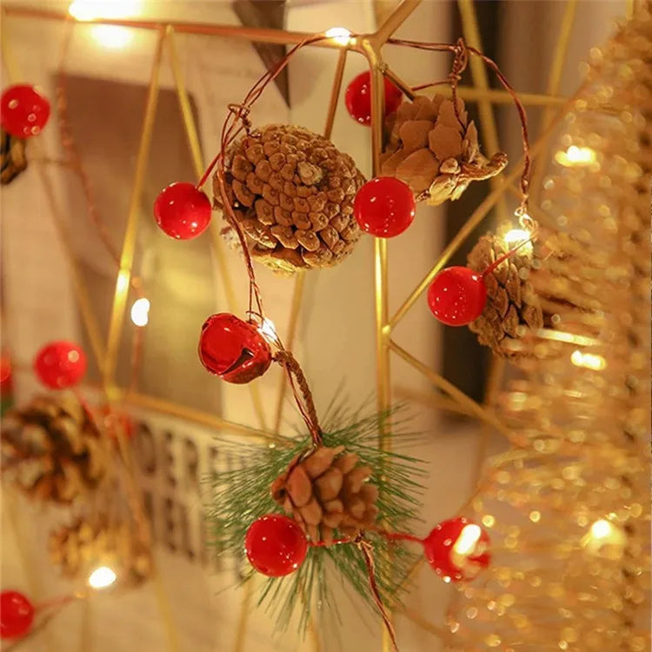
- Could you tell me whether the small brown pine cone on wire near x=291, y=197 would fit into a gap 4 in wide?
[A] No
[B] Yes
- B
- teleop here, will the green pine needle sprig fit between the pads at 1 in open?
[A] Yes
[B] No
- B
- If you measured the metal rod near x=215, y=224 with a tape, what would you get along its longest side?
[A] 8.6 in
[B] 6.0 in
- B
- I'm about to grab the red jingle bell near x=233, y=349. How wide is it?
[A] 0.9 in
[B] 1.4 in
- A
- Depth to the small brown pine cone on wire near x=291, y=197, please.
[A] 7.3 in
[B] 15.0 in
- B
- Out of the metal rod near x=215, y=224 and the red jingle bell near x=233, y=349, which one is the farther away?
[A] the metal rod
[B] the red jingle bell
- A
